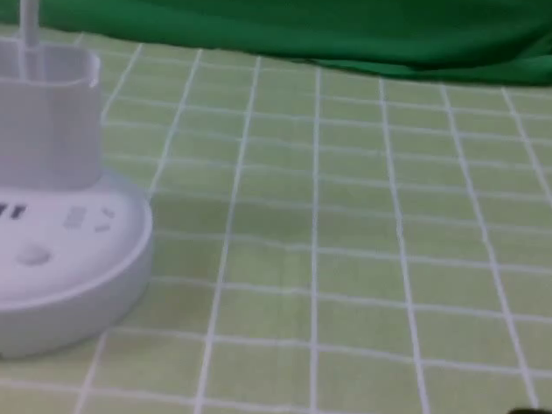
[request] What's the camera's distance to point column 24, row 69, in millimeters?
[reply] Approximately 371mm.
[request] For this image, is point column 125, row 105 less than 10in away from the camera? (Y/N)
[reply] N
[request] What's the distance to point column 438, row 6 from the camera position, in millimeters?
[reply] Point column 438, row 6 sits about 629mm away.
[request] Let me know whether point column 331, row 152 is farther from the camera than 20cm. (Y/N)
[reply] Y
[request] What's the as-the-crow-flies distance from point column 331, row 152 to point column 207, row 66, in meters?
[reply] Somewhere around 0.156m.
